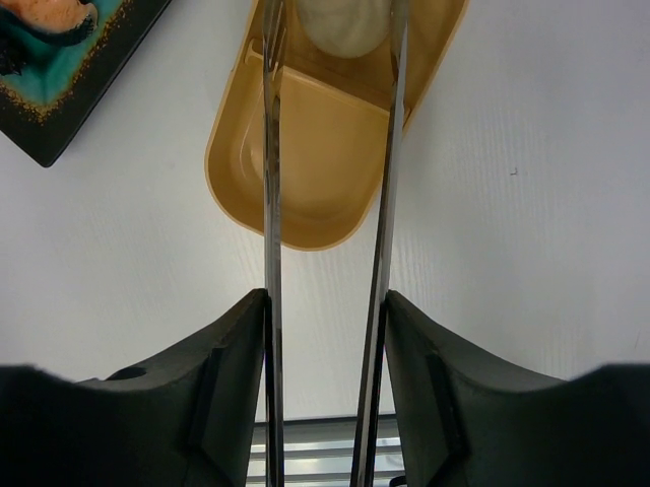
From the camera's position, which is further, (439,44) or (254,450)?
(254,450)

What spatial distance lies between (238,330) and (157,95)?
22.5 cm

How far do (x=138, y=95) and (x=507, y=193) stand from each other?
257 mm

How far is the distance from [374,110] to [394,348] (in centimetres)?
17.0

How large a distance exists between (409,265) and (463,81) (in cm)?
12.6

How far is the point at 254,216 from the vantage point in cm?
26.7

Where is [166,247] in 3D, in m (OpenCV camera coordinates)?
(-0.125, -0.001, 0.305)

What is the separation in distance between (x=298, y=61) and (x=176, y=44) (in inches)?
3.21

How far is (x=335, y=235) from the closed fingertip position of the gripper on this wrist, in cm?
11.4

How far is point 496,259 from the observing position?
280 millimetres

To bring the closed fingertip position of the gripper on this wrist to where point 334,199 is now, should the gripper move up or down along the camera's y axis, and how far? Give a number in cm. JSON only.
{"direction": "up", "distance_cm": 5.3}

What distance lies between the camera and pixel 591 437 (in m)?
0.038

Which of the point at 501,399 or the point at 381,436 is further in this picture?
the point at 381,436

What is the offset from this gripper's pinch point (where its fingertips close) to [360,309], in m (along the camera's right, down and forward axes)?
(0.025, 0.028, 0.156)

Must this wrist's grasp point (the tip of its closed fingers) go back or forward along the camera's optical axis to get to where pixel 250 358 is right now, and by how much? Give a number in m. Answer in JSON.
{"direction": "back", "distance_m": 0.033}

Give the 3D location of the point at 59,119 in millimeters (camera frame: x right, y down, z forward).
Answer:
(-180, -86, 263)

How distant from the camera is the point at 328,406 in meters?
0.339

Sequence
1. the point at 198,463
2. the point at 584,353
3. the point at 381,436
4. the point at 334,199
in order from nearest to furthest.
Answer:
the point at 198,463, the point at 334,199, the point at 584,353, the point at 381,436

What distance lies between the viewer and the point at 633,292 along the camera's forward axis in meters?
0.278

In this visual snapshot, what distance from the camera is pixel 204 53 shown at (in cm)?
25.5

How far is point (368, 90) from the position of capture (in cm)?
25.0

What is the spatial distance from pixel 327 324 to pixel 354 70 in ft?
0.601

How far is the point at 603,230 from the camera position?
26.5 centimetres

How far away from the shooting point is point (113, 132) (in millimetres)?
279

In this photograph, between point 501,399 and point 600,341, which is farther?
point 600,341

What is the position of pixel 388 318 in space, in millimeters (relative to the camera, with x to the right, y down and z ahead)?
(21, 24, 139)

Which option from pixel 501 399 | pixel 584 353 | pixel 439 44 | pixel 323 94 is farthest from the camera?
pixel 584 353
